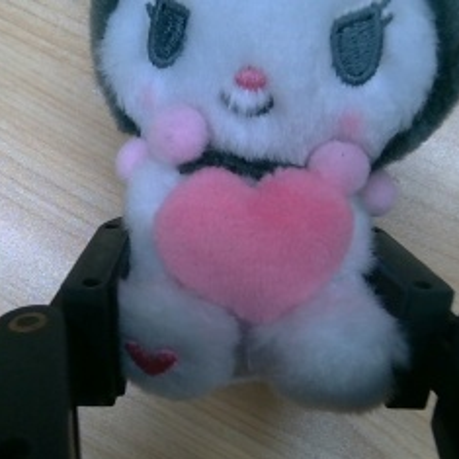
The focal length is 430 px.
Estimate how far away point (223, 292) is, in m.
0.065
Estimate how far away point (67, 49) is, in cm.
11.4
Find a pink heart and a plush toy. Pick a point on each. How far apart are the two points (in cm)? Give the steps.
Pink heart: pixel (252, 241), depth: about 6.2 cm
Plush toy: pixel (274, 94), depth: about 6.1 cm
Offset in the image plane: about 2.1 cm
Depth offset = 6.2 - 6.1 = 0.1 cm
Total distance = sqrt(offset in the image plane^2 + depth offset^2) = sqrt(2.1^2 + 0.1^2) = 2.1 cm
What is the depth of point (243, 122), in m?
0.063
